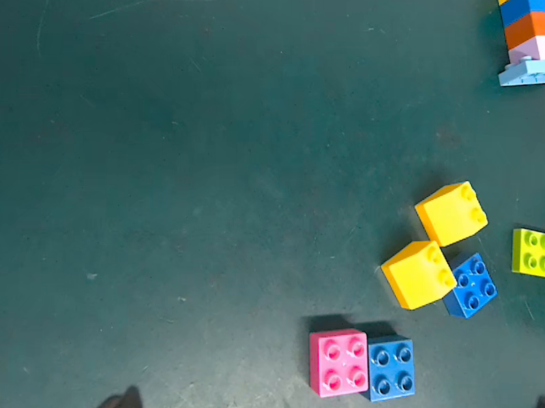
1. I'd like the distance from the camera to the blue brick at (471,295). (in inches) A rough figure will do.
12 inches
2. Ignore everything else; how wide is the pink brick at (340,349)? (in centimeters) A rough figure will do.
3 centimeters
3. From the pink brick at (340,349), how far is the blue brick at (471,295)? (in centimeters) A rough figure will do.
10 centimeters
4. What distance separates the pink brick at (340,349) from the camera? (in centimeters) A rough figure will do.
27 centimeters
